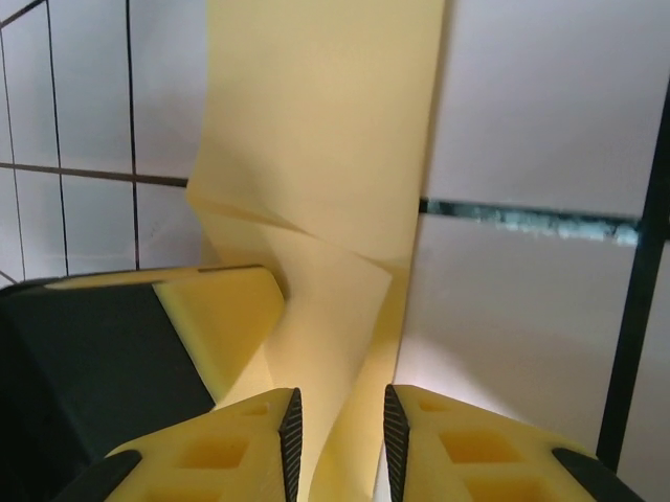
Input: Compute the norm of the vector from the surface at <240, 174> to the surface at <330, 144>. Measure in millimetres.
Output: It's about 42 millimeters.
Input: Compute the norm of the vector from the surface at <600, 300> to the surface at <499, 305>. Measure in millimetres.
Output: It's about 20 millimeters.
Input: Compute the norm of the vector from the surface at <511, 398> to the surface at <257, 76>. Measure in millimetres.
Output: It's about 120 millimeters.
